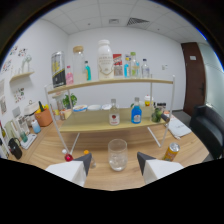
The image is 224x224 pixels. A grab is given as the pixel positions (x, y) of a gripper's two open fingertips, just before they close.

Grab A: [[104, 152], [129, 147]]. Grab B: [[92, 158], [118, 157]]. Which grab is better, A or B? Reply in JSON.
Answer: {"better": "A", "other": "finger_hits_object"}

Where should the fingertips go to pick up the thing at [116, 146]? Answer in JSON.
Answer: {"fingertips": [[105, 151], [129, 149]]}

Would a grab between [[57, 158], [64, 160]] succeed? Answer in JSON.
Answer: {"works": false, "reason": "misses"}

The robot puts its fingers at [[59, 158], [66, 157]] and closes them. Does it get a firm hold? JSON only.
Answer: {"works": false, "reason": "finger_hits_object"}

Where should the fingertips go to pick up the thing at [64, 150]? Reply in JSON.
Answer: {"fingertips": [[62, 154], [72, 156]]}

